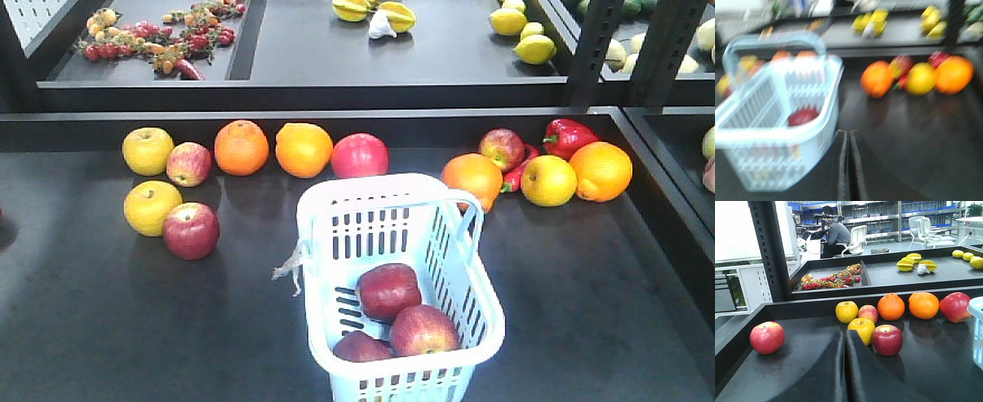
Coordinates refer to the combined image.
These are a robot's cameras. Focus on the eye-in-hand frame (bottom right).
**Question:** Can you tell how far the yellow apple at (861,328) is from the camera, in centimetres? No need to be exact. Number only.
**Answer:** 58

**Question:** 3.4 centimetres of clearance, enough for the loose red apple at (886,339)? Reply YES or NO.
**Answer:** NO

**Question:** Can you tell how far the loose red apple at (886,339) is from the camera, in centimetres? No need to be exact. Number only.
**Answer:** 53

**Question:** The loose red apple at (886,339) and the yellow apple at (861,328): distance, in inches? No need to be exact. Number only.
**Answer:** 3

